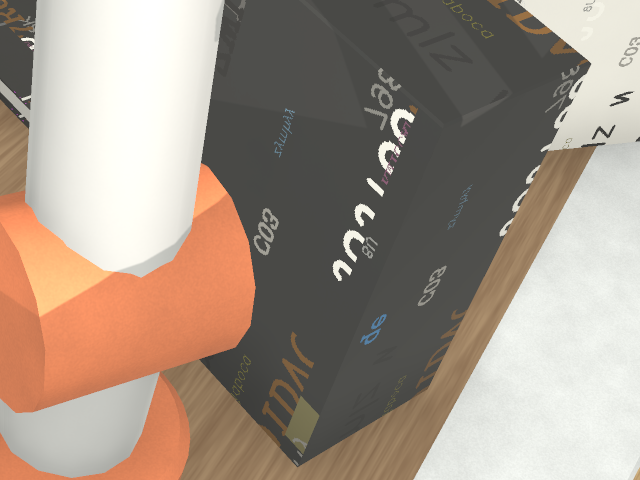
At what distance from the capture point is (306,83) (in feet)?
1.372

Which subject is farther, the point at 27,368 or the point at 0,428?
the point at 0,428

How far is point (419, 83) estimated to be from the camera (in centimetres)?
39.4

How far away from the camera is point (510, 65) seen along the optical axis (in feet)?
1.351

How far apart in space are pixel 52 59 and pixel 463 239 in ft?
0.537

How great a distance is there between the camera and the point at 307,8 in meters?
0.407

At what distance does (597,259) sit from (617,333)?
4.2 centimetres

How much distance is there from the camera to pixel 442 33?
41.4 cm

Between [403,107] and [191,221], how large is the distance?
2.62 inches

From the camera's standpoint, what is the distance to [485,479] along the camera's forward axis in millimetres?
513

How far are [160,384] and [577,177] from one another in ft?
0.871

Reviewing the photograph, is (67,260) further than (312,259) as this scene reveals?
No

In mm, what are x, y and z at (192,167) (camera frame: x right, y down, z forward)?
(-32, -18, 363)

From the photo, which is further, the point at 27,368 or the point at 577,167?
the point at 577,167

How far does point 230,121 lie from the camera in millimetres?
451

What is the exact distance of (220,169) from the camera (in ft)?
1.521

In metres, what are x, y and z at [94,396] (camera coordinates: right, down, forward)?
(-0.063, 0.043, 0.396)
